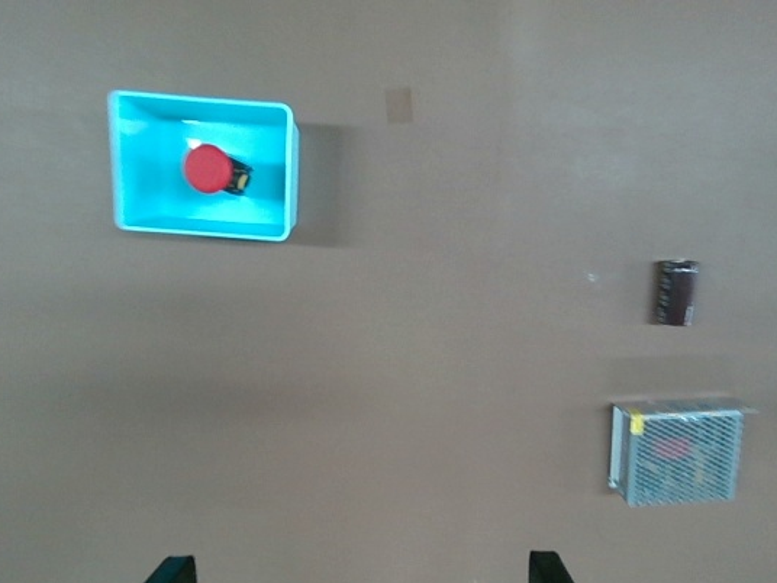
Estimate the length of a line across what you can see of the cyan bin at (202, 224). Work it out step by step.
Real size ≈ 15.3 cm
Edge pixels: (111, 159), (298, 174)
Size in pixels = sqrt((298 - 111)^2 + (174 - 159)^2) = 188 px
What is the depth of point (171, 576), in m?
0.136
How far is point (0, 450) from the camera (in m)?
0.599
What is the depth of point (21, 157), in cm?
52.3
